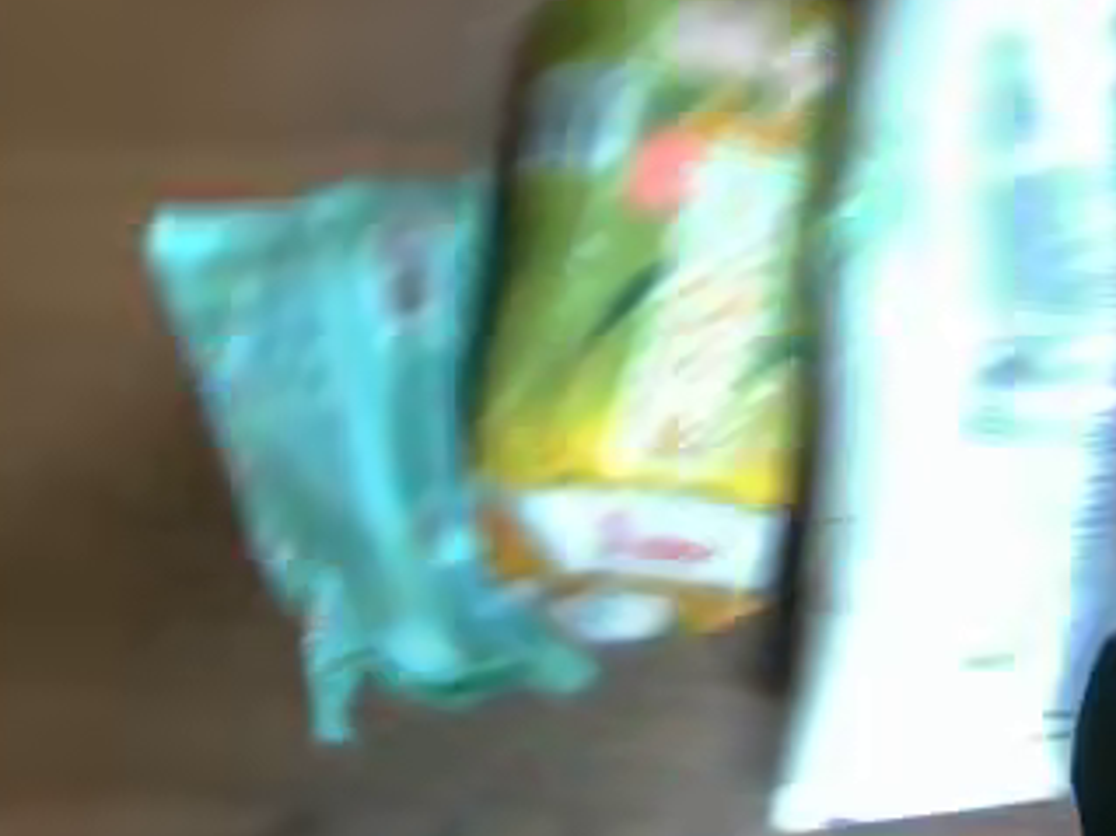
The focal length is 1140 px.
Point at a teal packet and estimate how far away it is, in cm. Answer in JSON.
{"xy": [320, 288], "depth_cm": 25.6}
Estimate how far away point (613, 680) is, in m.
0.273
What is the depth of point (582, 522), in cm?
22.6
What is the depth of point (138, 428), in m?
0.285
